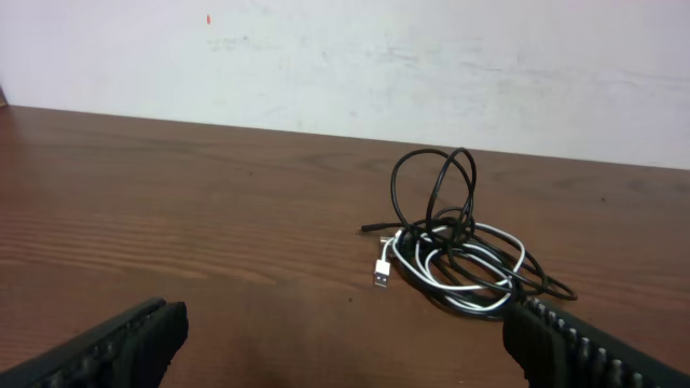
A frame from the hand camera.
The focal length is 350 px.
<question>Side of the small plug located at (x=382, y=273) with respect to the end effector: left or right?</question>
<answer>Confirmed: right.</answer>
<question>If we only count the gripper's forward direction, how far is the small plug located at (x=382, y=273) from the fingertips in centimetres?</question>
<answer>Around 19.2 centimetres forward.</answer>
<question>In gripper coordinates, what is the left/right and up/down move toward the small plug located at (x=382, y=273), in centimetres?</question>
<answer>Go 3.3 centimetres right and 13.9 centimetres down.</answer>
